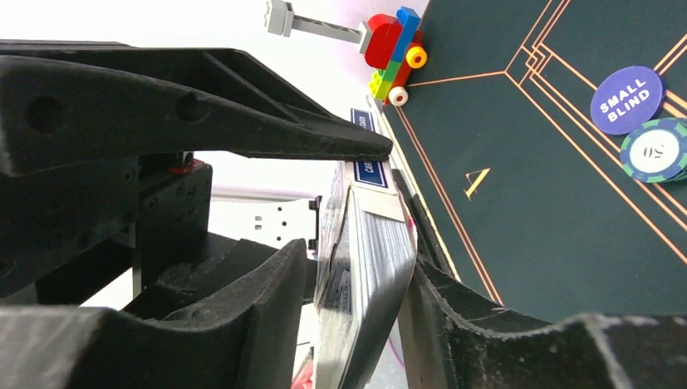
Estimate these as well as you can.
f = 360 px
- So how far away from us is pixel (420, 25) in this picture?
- 0.528 meters.
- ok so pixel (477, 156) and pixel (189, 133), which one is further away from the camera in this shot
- Pixel (477, 156).
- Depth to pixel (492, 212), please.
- 0.368 meters.
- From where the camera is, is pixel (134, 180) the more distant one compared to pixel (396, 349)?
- No.
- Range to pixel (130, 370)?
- 0.034 meters.
